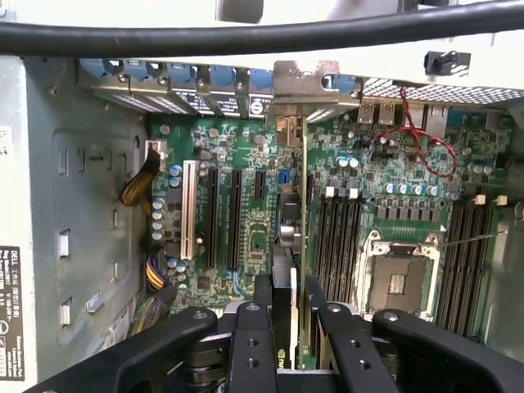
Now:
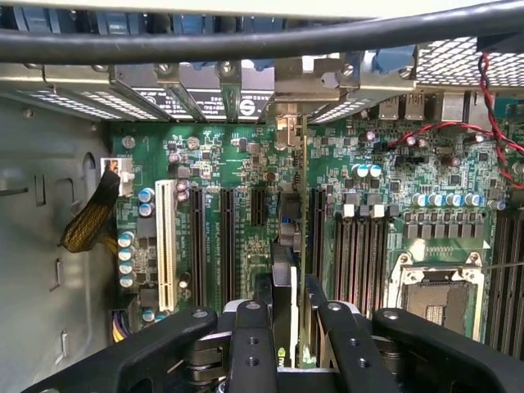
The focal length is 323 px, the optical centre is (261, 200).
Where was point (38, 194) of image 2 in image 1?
[108, 162]
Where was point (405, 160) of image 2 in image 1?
[378, 155]
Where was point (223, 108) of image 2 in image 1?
[237, 107]
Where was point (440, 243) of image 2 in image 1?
[405, 224]
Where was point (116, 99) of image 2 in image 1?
[165, 100]
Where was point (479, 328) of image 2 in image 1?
[434, 296]
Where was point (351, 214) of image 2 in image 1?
[331, 195]
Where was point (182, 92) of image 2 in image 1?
[211, 98]
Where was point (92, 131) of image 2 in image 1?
[139, 120]
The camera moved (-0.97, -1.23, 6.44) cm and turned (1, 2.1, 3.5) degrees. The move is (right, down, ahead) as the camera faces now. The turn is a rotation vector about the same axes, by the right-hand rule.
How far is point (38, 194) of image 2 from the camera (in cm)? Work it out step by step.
Match in image 1: (108, 162)
Lens distortion: small
Corrected for the turn = (108, 162) rotated by (-1, -2.1, -3.5) degrees = (92, 177)
Shift in x = 92 − 38 = 54 px
Pixels from centre = 92 − 261 = -169 px
Depth = (focal length × move right − pixels from centre × move ahead) / shift = (323 × (-0.97) − (-169) × 6.44) / 54 = (-313.31 − (-1088.36)) / 54 = 775.05 / 54 = 14.4 cm
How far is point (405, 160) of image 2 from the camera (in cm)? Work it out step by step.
Match in image 1: (378, 155)
Lens distortion: small
Corrected for the turn = (378, 155) rotated by (-1, -2.1, -3.5) degrees = (362, 155)
Shift in x = 362 − 405 = -43 px
Pixels from centre = 362 − 261 = 101 px
Depth = (focal length × move right − pixels from centre × move ahead) / shift = (323 × (-0.97) − 101 × 6.44) / (-43) = (-313.31 − 650.44) / (-43) = -963.75 / (-43) = 22.4 cm
